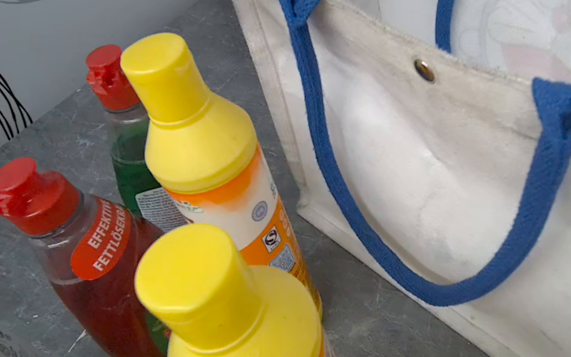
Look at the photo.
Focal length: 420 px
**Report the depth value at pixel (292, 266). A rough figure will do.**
~280 millimeters

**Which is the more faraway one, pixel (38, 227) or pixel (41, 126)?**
Pixel (41, 126)

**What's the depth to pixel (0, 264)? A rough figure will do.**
~506 millimeters

